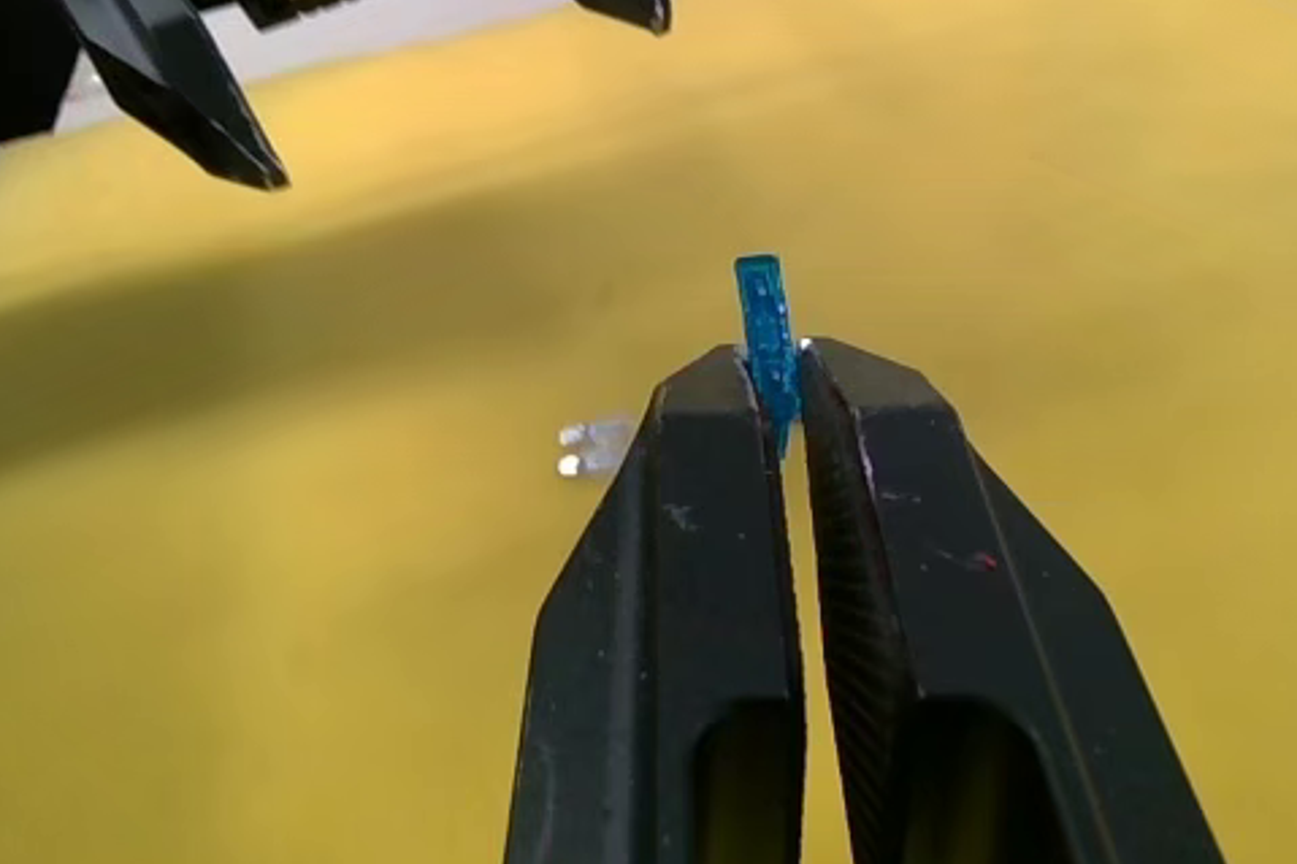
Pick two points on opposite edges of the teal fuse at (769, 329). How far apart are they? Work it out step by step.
Actual size ≈ 1.9 cm
Endpoints: (758, 257), (786, 441)
Size in the image = √((786 - 758)² + (441 - 257)²) = 186 px
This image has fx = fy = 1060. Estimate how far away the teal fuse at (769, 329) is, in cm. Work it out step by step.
Distance from the camera = focal length × actual size / size in the image = 1060 × 1.9 / 186 = 10.8 cm
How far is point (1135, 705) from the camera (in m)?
0.061
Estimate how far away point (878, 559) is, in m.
0.066
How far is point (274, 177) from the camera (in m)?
0.175
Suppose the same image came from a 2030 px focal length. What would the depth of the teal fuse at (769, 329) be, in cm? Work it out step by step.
Distance from the camera = focal length × actual size / size in the image = 2030 × 1.9 / 186 = 20.7 cm
